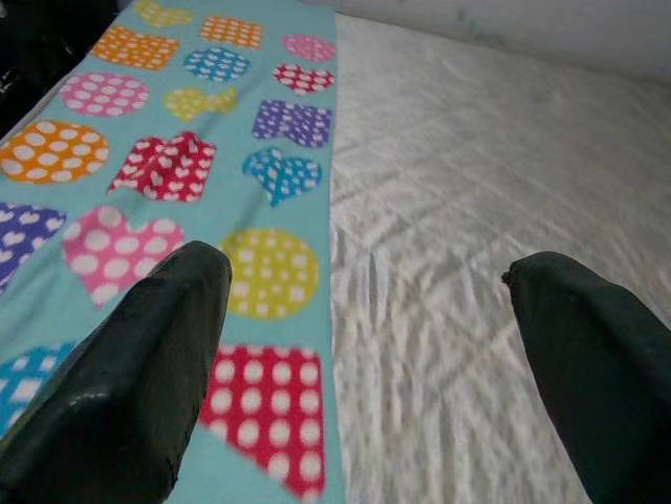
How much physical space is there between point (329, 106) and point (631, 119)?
58.0 centimetres

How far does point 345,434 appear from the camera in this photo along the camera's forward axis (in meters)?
0.276

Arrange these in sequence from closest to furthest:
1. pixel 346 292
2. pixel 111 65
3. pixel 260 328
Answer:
pixel 260 328 → pixel 346 292 → pixel 111 65

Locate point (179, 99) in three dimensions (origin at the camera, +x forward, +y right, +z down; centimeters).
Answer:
(49.8, -18.7, -17.8)

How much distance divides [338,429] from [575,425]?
0.221 meters

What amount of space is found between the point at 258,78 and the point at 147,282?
0.559 meters

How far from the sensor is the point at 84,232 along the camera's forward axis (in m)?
0.336

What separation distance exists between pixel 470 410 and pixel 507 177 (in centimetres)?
33.4

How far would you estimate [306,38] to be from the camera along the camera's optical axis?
702 mm

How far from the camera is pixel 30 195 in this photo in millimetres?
353

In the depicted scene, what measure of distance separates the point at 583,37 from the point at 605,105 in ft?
0.667

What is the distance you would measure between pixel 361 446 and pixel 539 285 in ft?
0.723

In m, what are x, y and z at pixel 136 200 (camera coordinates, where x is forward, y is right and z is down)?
(0.371, -0.177, -0.045)

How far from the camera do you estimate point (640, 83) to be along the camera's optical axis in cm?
90.2

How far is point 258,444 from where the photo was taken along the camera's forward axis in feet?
0.848

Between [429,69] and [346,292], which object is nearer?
[346,292]

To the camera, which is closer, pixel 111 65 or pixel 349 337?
pixel 349 337

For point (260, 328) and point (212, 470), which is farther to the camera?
point (260, 328)

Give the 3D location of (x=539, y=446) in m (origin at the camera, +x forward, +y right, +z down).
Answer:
(0.297, 0.139, 0.136)

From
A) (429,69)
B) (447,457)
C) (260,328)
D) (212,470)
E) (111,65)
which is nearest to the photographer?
(212,470)

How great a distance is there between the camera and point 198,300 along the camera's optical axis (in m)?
0.078

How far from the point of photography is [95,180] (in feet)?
1.257

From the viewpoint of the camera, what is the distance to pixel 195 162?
425 millimetres
